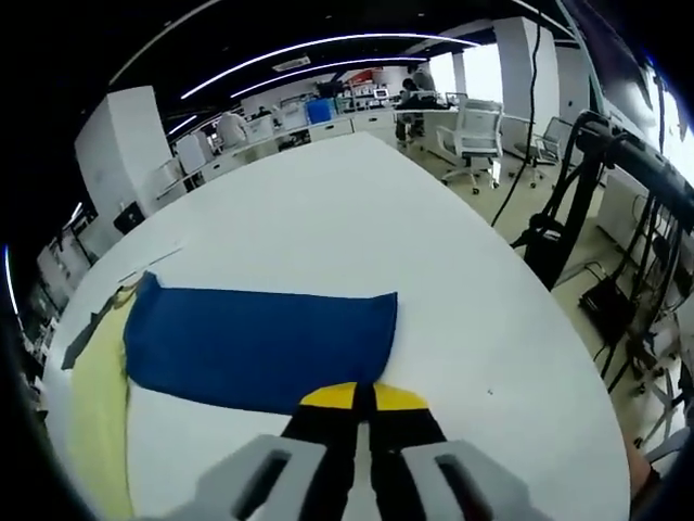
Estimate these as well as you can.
Which has more distance from the camera: the spot at 432,149 or the spot at 505,187?
1. the spot at 432,149
2. the spot at 505,187

1

Camera-to-spot at 493,212 range?
1. 3.2 m
2. 2.2 m
3. 1.1 m
4. 1.6 m

4

Distance from the spot at 493,212 to the spot at 472,289?
1. 1.8 m
2. 6.4 m
3. 11.9 m
4. 3.4 m

1

Calculate the distance from the spot at 472,206 to the spot at 505,187.
1. 3.2 m
2. 0.7 m
3. 1.5 m

2

Please tell me the depth of the spot at 528,207 as seen from the camera.
1. 1.6 m
2. 2.3 m

1

